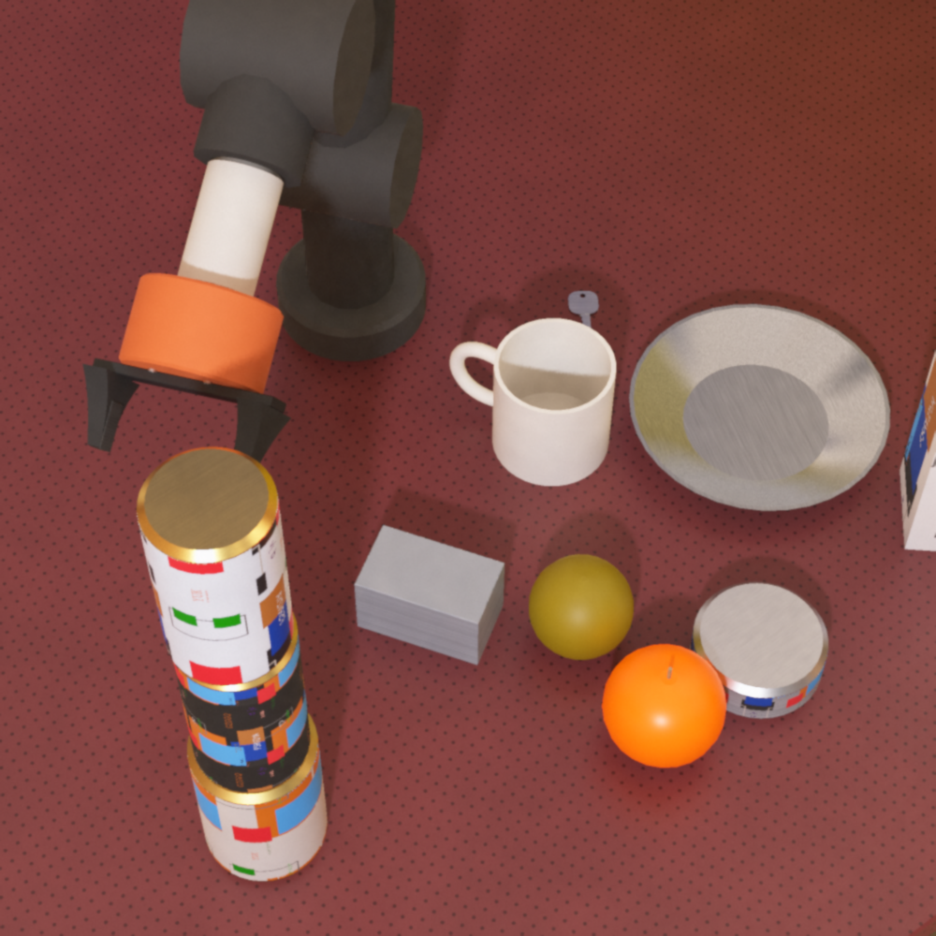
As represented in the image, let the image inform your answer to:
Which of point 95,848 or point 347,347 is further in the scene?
point 347,347

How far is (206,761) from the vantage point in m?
1.123

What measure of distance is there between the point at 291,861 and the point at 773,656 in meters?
0.323

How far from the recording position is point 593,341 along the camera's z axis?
137.6 cm

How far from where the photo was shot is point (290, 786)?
114.6 centimetres

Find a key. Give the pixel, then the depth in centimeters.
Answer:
(583, 305), 148.8 centimeters

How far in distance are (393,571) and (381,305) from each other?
0.767 ft

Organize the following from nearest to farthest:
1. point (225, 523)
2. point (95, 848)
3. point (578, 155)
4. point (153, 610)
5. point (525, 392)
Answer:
point (225, 523) → point (95, 848) → point (153, 610) → point (525, 392) → point (578, 155)

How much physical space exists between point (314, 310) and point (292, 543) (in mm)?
177

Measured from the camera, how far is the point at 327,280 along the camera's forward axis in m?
1.424

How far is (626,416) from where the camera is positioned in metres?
1.433

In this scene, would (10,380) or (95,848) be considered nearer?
(95,848)

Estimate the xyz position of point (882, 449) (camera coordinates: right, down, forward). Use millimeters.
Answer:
(280, -12, 1387)

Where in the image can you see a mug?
[548,382]

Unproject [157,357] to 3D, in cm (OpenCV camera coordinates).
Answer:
(-16.5, -5.9, 109.2)

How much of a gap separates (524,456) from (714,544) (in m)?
0.140

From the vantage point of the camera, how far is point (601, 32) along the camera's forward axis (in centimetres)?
166.0

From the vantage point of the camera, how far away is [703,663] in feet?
4.097

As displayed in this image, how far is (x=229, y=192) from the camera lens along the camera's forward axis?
111.8 cm
